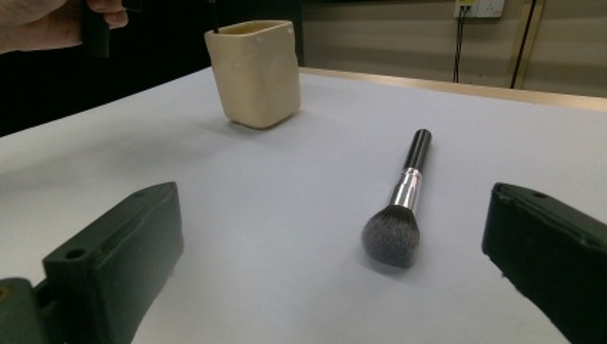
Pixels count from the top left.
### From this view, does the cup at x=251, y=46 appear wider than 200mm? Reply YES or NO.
NO

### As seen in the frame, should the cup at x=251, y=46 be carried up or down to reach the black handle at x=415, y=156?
Down

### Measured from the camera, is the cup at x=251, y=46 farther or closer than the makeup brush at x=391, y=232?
Farther

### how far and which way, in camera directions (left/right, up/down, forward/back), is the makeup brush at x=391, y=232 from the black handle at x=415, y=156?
Left: 43mm, then down: 48mm, then back: 79mm

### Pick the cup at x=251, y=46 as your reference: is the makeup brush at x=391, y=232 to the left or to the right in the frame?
Right

